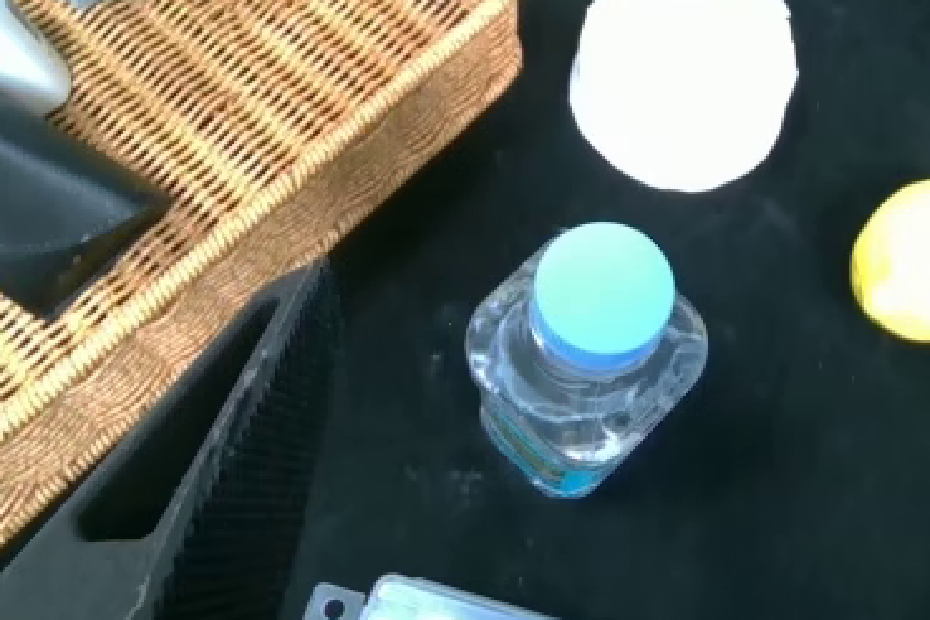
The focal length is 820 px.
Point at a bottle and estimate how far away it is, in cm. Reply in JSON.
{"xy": [585, 333], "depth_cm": 17.7}
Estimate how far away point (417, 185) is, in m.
0.361
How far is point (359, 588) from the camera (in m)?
0.310
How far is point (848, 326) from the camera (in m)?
0.356
